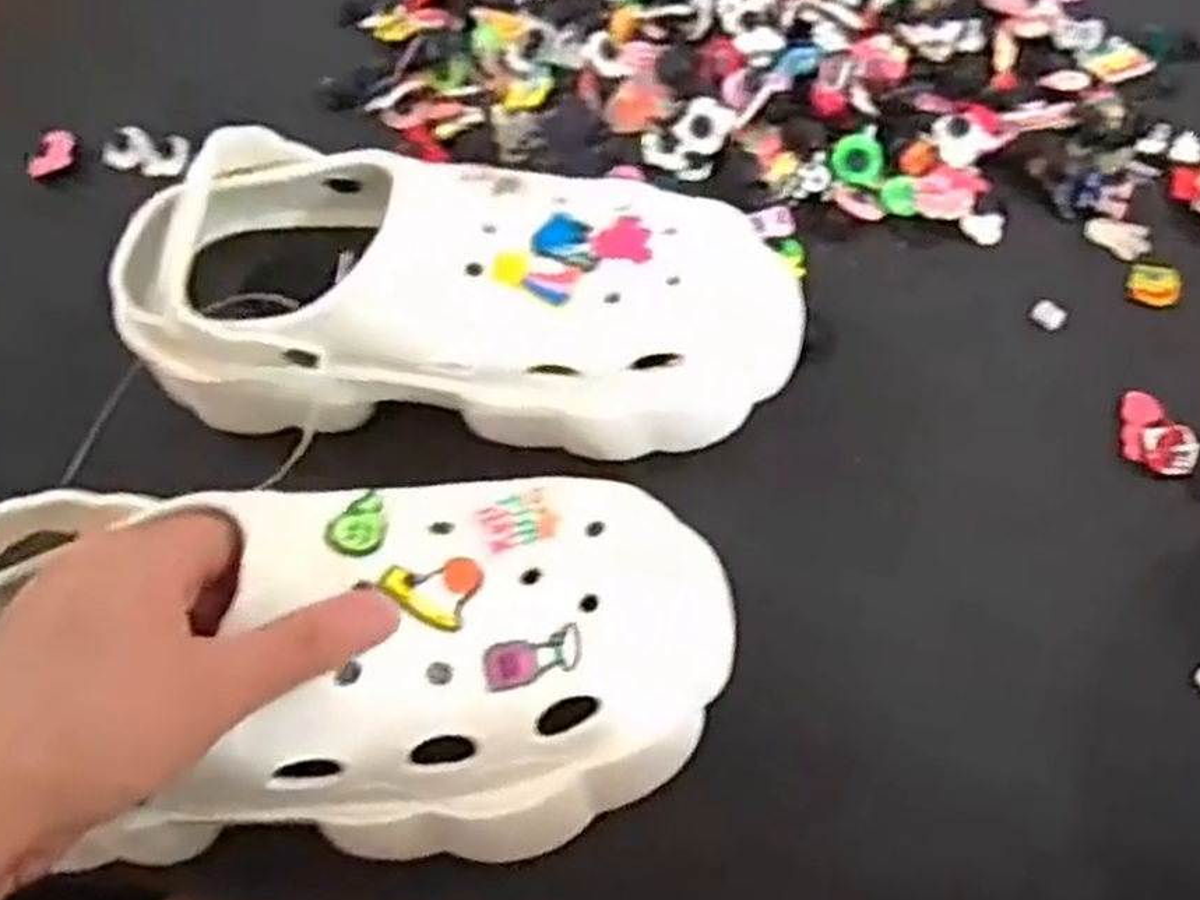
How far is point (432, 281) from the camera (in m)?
0.407
